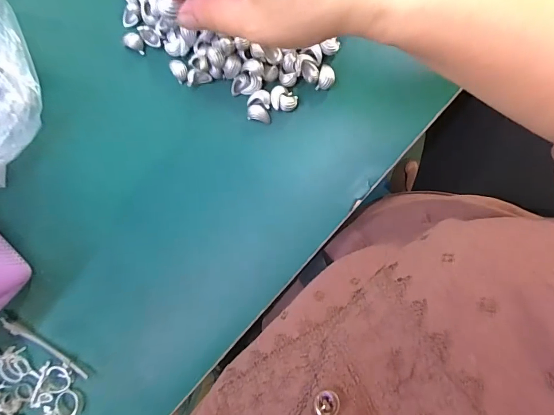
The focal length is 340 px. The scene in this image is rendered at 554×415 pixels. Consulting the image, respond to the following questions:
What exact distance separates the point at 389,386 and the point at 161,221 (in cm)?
31.4

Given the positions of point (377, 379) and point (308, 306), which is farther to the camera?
point (308, 306)

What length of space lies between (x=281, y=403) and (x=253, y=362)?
0.116 feet

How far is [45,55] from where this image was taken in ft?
1.067

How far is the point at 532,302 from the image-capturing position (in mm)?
128

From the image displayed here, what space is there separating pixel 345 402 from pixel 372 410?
0.013 metres

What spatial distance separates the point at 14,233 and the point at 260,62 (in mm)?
285

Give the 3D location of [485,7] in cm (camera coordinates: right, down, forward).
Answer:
(9.8, -9.3, 15.4)

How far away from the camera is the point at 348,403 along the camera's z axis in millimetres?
158

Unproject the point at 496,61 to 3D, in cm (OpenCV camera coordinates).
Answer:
(11.3, -7.5, 16.7)

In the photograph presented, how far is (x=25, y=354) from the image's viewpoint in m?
0.355

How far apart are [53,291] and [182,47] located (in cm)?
26.1

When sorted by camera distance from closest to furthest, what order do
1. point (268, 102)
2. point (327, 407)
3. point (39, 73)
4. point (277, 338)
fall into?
point (327, 407), point (277, 338), point (268, 102), point (39, 73)

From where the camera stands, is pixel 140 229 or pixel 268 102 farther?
pixel 140 229

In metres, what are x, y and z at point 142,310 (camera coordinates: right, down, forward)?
(-0.145, 0.115, 0.391)

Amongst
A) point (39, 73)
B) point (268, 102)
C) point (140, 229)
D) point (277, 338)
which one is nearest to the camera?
point (277, 338)

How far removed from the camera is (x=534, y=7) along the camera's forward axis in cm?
15.4

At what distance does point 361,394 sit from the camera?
0.523 feet

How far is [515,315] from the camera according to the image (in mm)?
130

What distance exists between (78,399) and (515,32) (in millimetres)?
452

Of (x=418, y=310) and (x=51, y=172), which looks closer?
(x=418, y=310)

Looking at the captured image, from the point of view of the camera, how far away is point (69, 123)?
334mm

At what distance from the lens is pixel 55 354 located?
1.158 feet
